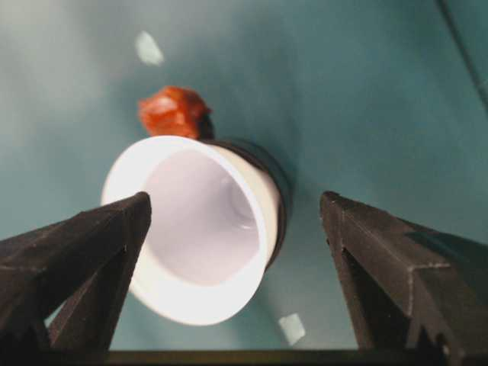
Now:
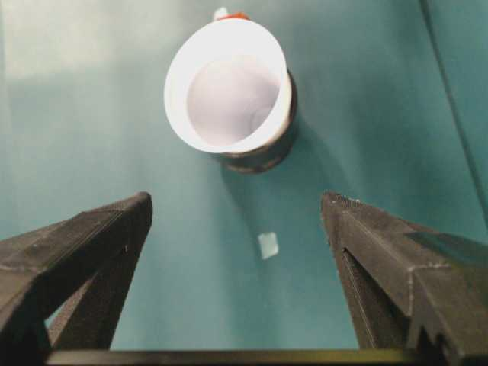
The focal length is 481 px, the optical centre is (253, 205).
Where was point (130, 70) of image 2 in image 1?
[58, 147]
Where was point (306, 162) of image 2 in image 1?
[312, 221]
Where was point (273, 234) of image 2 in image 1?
[294, 314]
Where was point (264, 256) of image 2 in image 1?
[291, 341]
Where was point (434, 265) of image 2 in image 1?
on the gripper
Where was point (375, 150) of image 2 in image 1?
[397, 186]
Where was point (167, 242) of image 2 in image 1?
[176, 346]
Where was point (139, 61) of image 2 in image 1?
[64, 132]
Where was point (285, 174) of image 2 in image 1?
[291, 241]
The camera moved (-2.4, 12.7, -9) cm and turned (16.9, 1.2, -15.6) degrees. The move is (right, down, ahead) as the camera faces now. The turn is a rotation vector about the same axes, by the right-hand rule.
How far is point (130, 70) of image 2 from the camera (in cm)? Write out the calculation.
Same point in image 1: (58, 147)
Lens distortion: small
With the camera's turn undone = (58, 147) rotated by (-16.9, -1.2, 15.6) degrees = (51, 236)
Parallax in y = 236 - 70 = 166 px
Pixels from centre = 236 - 205 = 31 px
Depth = (focal length * move down - pixels from centre * move ahead) / parallax = (481 * 12.7 - 31 * (-9)) / 166 = (6108.7 - (-279)) / 166 = 6387.7 / 166 = 38.5 cm
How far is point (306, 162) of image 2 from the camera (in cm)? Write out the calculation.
Same point in image 1: (312, 221)
Lens distortion: small
With the camera's turn undone = (312, 221) rotated by (-16.9, -1.2, 15.6) degrees = (278, 382)
Parallax in y = 382 - 162 = 220 px
Pixels from centre = 382 - 205 = 177 px
Depth = (focal length * move down - pixels from centre * move ahead) / parallax = (481 * 12.7 - 177 * (-9)) / 220 = (6108.7 - (-1593)) / 220 = 7701.7 / 220 = 35.0 cm
